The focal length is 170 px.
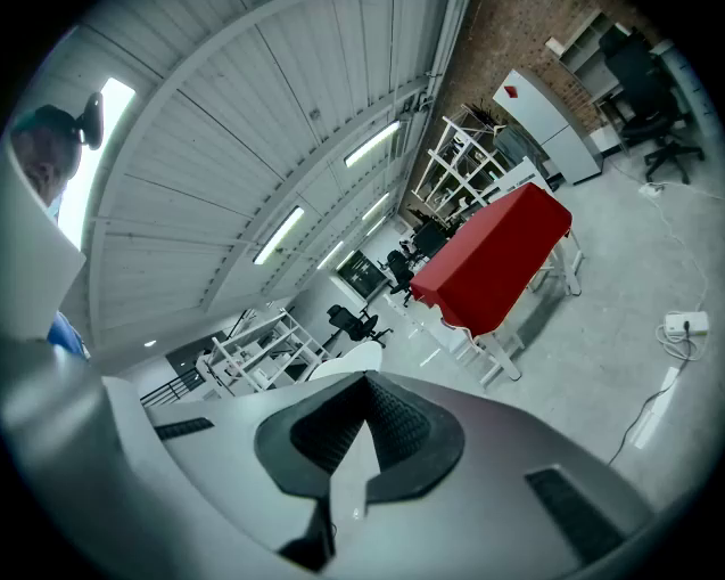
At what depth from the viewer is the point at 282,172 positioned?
1936mm

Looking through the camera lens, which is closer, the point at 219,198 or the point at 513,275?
the point at 513,275

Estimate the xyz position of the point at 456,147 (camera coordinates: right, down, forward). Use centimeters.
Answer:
(162.1, -247.4, 223.5)

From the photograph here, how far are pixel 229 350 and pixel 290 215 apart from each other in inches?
89.73

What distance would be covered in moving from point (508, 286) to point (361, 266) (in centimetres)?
466.2

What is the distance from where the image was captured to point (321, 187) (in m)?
2.91

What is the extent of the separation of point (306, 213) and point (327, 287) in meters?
2.40

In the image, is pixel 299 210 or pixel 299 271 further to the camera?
pixel 299 271

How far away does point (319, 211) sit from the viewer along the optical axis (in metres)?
3.55

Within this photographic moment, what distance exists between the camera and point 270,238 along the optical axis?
2386 millimetres

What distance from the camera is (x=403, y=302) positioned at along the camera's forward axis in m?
3.98

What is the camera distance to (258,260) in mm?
2522

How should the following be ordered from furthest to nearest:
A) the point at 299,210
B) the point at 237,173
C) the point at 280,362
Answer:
the point at 280,362 → the point at 299,210 → the point at 237,173

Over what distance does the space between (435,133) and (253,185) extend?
3735 mm

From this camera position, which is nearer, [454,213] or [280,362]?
[280,362]

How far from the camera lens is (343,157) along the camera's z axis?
2603 millimetres

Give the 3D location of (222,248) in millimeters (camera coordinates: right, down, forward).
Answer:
(-2064, -596, 2115)

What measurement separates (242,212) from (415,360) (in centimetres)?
283.8

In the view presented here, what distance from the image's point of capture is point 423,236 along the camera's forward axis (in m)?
2.61

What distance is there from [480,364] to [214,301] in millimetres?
3697

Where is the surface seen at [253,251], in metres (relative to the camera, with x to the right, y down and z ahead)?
(-1.964, -0.689, 2.777)

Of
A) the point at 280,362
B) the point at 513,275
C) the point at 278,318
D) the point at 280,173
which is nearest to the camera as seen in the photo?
the point at 513,275

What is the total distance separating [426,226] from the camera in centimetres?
257.0
